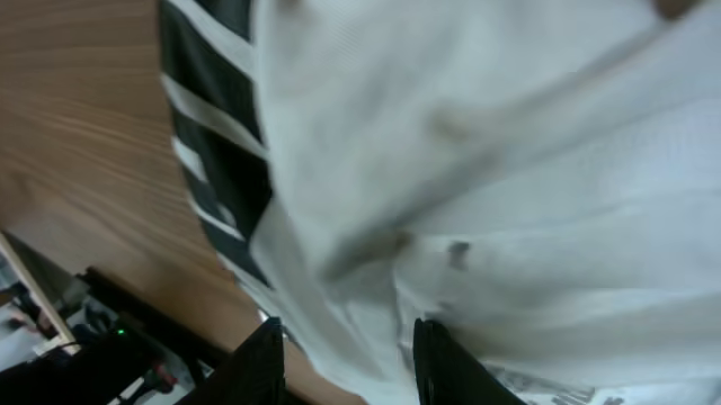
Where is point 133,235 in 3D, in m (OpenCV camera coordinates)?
(-0.205, 0.031, 0.333)

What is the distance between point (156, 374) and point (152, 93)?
30.6 cm

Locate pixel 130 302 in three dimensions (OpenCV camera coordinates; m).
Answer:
(-0.267, 0.118, 0.426)

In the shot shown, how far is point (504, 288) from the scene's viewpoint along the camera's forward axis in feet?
0.265

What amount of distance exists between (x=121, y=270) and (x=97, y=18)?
295 mm

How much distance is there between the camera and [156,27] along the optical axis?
0.590 feet

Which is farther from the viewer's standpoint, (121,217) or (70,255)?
(70,255)

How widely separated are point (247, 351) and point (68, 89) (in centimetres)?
29.2

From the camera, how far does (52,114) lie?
0.989 feet

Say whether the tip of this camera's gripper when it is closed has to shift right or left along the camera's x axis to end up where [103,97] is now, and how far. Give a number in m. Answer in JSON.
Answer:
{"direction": "left", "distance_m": 0.170}

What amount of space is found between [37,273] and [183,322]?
1.651 meters

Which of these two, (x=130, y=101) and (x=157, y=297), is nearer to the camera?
(x=130, y=101)

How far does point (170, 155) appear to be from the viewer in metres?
0.230

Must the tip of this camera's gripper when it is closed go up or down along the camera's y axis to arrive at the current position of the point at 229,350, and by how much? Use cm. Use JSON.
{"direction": "down", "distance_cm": 10.5}

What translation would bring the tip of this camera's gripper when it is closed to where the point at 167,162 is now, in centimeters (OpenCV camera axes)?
(-12.3, -6.0, 14.1)

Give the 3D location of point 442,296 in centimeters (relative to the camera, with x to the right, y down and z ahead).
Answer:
(2.1, 2.3, 8.8)

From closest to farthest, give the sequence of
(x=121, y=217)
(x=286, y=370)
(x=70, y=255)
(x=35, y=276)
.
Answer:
1. (x=286, y=370)
2. (x=121, y=217)
3. (x=70, y=255)
4. (x=35, y=276)

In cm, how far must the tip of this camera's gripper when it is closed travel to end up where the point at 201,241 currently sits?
20.3

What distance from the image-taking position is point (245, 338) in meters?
0.304

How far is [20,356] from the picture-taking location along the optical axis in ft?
6.048

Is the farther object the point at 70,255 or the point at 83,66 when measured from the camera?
the point at 70,255

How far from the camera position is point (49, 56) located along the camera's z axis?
25.5cm

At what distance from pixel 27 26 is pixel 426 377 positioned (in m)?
0.337

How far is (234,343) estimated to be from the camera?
0.324m

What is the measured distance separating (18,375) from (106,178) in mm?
190

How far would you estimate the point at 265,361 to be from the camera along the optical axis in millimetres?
73

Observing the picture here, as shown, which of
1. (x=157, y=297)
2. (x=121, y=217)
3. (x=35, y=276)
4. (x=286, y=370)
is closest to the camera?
(x=286, y=370)
